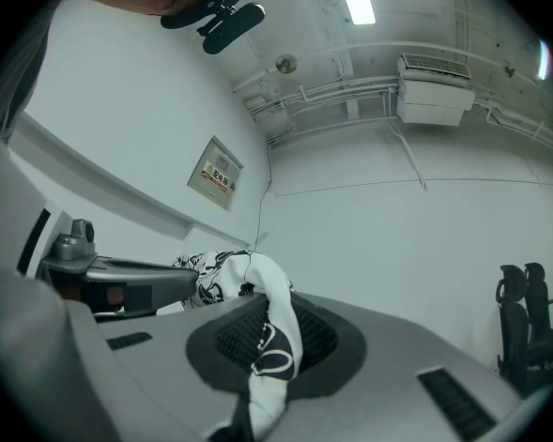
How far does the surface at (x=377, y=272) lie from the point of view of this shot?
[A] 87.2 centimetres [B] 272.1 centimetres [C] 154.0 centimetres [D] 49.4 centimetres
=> [A] 87.2 centimetres
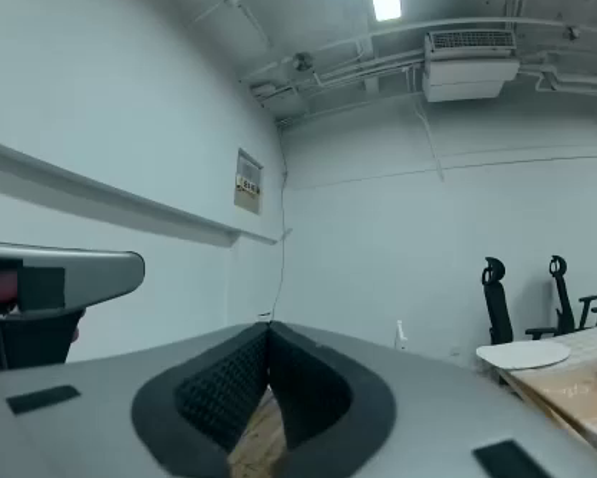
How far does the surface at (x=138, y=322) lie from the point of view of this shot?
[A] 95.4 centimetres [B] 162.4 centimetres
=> [A] 95.4 centimetres
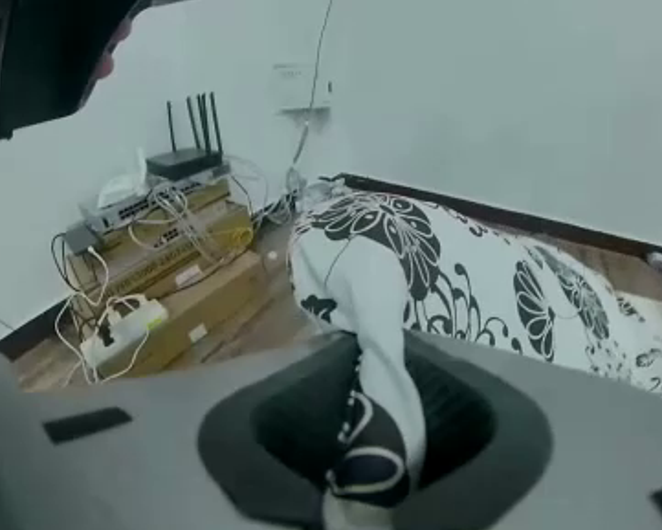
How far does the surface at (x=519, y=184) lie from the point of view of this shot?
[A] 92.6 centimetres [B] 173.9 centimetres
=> [A] 92.6 centimetres
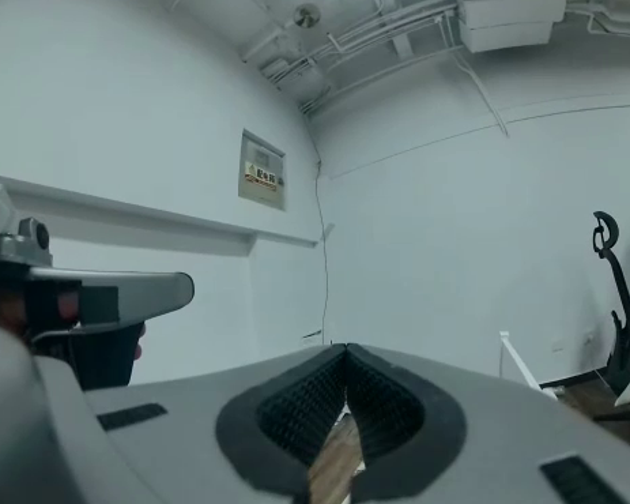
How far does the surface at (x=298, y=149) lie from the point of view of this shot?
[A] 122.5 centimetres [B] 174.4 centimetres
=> [B] 174.4 centimetres
